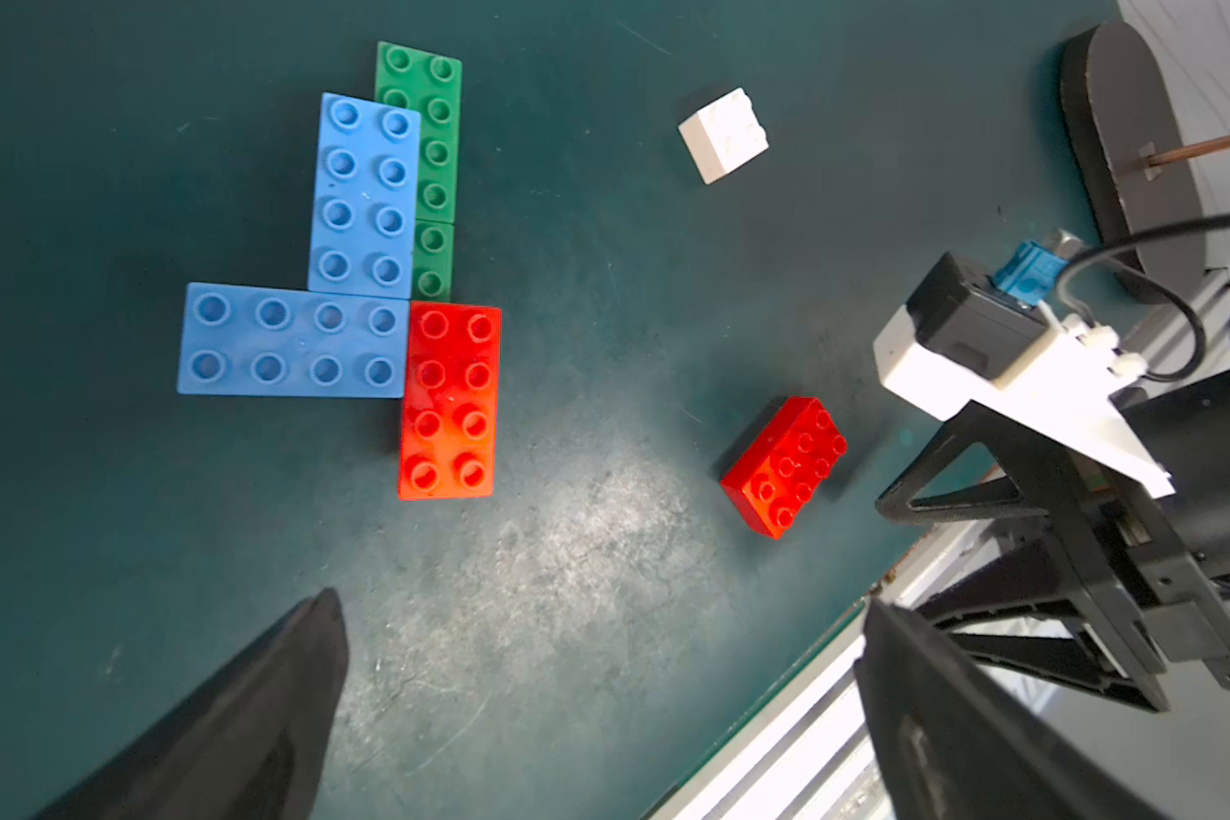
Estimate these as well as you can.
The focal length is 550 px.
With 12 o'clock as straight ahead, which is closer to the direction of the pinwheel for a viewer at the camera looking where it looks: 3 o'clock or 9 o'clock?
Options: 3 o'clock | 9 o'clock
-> 9 o'clock
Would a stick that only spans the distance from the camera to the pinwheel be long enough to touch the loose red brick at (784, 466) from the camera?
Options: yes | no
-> no
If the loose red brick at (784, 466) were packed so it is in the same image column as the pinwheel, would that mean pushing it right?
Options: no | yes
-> no
